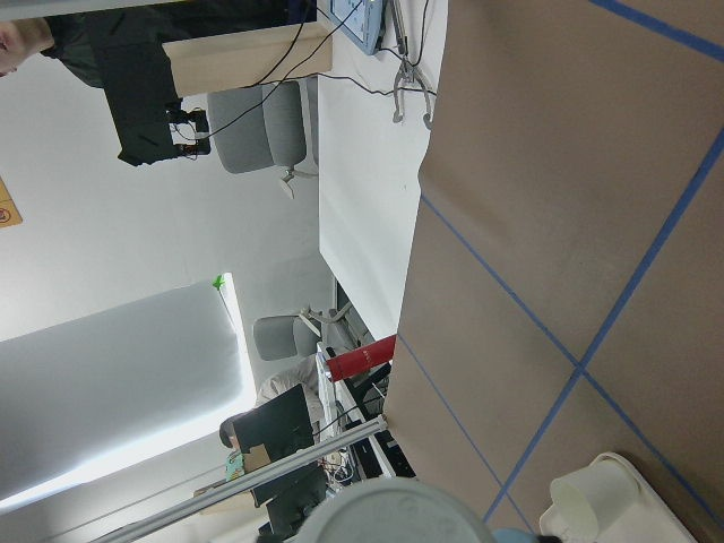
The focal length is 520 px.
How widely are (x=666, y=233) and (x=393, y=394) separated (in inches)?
37.68

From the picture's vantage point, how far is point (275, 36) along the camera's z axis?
1.272 metres

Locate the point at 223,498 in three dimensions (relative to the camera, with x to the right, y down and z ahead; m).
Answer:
(-0.350, 0.572, 1.307)

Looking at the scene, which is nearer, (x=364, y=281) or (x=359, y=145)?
(x=359, y=145)

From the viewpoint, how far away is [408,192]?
1182mm

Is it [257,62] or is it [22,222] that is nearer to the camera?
[257,62]

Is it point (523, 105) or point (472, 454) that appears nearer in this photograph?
point (523, 105)

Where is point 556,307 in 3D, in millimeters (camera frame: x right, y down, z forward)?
(254, 49, 689)

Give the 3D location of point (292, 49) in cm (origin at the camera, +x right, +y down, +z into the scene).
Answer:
(-17.4, -54.0, 128.1)

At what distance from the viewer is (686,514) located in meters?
0.594

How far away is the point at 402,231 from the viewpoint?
4.185ft

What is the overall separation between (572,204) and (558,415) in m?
0.326

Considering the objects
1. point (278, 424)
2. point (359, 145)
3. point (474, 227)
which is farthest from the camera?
point (278, 424)

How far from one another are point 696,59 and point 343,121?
41.03 inches

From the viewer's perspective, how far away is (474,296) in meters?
0.865

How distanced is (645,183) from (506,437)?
0.544m

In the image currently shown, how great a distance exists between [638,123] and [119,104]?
108.7 centimetres

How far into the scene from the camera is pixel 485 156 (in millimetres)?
728

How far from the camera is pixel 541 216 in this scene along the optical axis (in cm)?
66.5

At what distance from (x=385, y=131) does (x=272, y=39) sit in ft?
1.206

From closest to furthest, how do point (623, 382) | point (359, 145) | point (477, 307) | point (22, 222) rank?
point (623, 382) → point (477, 307) → point (359, 145) → point (22, 222)

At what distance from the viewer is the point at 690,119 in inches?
17.98

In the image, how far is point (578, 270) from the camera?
63.3 centimetres
